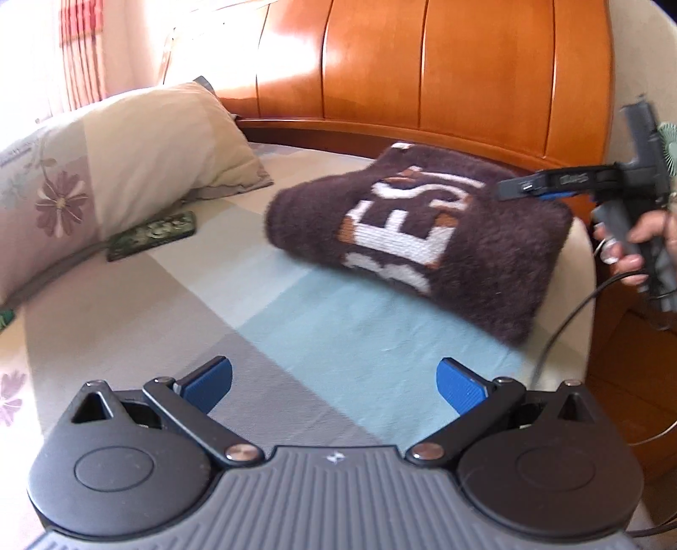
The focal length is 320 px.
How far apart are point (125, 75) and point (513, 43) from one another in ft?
7.685

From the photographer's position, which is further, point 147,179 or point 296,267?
point 147,179

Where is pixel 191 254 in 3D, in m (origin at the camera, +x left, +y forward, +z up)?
(0.173, 0.354, 0.038)

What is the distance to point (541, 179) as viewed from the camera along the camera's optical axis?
0.202 m

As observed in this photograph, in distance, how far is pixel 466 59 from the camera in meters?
0.376

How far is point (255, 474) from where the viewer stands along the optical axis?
0.053 meters

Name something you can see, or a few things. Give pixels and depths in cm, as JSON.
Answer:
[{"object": "headboard", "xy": [423, 76], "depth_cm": 44.2}, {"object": "folded brown sweater", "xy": [423, 237], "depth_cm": 24.3}, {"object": "bed", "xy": [254, 322], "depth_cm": 26.9}]

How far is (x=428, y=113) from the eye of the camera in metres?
0.471

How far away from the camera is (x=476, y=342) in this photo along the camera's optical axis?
0.782ft

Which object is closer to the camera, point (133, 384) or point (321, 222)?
point (133, 384)

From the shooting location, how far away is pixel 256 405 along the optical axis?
207mm

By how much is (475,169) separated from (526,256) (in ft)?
0.462

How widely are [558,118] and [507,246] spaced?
0.300m

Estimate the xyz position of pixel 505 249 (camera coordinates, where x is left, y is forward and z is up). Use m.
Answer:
(-0.133, 0.220, 0.028)

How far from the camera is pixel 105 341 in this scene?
23.9cm

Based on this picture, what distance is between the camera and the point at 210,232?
1.300 ft

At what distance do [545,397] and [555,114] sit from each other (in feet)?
1.490
